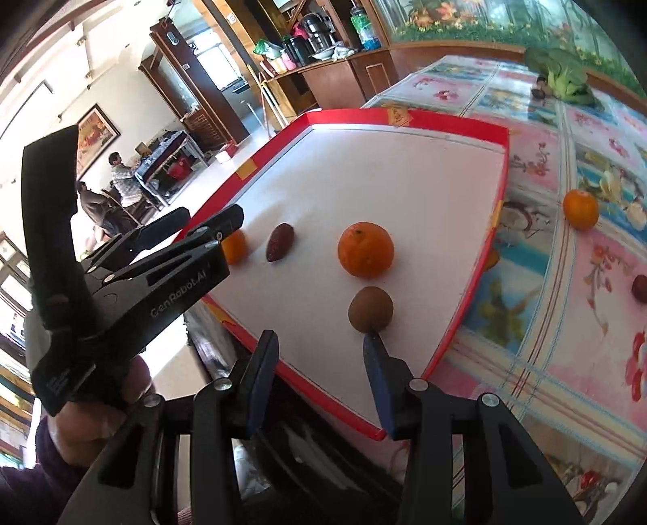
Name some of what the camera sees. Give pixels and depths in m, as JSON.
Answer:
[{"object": "kiwi", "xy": [371, 309], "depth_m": 0.115}]

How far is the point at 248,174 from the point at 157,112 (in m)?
4.797

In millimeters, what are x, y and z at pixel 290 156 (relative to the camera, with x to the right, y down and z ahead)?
(-36, -139, 272)

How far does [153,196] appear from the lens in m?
2.769

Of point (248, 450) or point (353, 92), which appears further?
point (353, 92)

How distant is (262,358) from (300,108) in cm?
211.5

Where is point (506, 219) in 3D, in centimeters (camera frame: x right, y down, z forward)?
(12.7, -3.7, 13.4)

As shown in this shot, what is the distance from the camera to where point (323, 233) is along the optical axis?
0.180 meters

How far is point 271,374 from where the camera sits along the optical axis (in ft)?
0.318

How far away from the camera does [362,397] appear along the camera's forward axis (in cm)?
11.1

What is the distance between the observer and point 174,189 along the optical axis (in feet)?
9.883

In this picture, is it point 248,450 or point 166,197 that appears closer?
point 248,450

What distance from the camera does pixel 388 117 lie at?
0.713 ft

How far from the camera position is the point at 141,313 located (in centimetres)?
7.3

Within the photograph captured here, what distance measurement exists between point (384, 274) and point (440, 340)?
5.1 centimetres

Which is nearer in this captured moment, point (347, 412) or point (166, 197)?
point (347, 412)

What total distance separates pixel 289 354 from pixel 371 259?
0.071m

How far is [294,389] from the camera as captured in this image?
0.127 m
